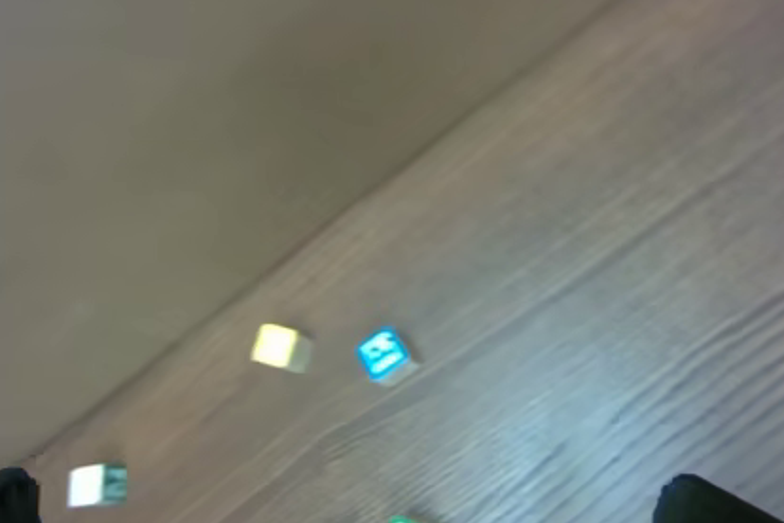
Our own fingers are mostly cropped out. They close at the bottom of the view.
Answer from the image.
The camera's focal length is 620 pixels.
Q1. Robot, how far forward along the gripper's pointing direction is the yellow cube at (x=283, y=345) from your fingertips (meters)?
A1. Approximately 0.348 m.

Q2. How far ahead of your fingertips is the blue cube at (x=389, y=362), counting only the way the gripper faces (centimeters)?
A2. Approximately 31.2 cm.

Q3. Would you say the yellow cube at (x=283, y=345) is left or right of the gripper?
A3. Left.

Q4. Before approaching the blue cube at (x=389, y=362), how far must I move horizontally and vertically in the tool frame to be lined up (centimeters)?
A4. Right: 1.6 cm / down: 17.2 cm.

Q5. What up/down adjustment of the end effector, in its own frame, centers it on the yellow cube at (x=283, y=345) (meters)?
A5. Down: 0.180 m.

